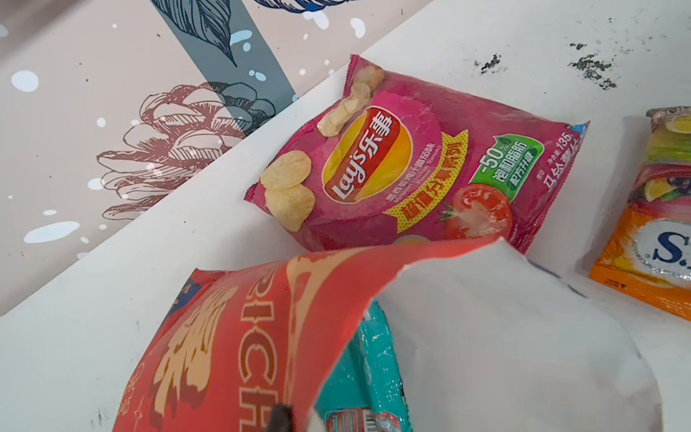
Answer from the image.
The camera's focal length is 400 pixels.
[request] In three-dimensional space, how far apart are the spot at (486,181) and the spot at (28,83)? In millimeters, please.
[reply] Around 450 mm.
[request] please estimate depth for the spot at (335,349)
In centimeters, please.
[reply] Around 9.1 cm.
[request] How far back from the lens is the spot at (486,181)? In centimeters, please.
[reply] Around 31.6 cm.
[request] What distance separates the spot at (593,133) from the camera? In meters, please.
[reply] Around 0.383 m.
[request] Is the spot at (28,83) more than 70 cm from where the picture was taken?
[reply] No.
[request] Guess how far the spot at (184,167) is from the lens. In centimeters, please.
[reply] Around 52.3 cm.
